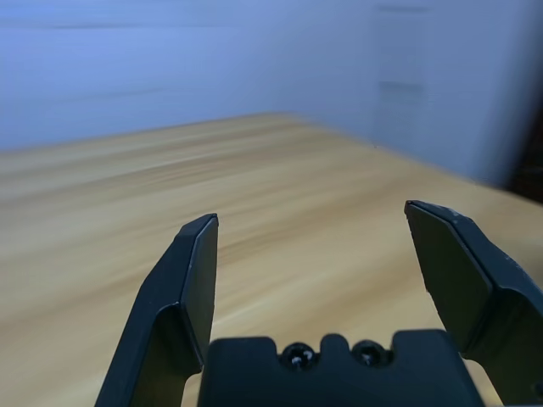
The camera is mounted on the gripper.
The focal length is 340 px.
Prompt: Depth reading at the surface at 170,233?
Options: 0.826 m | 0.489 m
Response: 0.489 m

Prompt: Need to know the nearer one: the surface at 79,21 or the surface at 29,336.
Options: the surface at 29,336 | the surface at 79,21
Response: the surface at 29,336

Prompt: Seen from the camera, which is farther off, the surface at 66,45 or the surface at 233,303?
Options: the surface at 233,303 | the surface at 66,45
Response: the surface at 66,45

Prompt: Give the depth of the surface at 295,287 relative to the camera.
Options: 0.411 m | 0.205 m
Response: 0.411 m

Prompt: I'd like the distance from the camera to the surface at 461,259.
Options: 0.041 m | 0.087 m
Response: 0.087 m

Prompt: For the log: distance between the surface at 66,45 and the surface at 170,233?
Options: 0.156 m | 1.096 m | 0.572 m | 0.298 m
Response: 0.572 m

